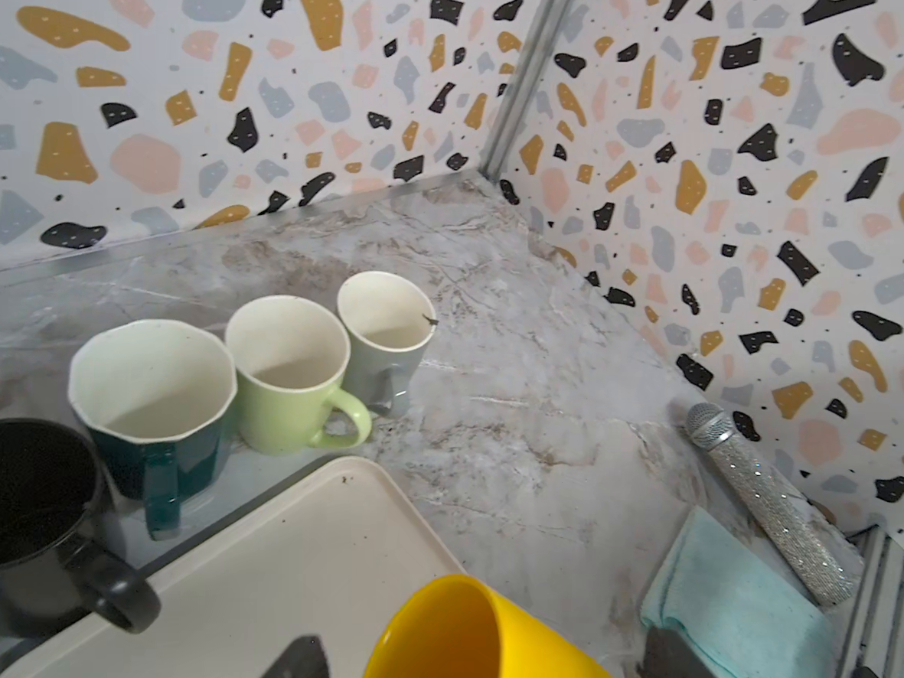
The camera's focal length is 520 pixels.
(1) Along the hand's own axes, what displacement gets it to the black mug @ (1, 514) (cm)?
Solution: left 28.4, then down 11.7, then forward 17.8
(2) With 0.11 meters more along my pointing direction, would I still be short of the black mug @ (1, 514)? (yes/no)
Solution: yes
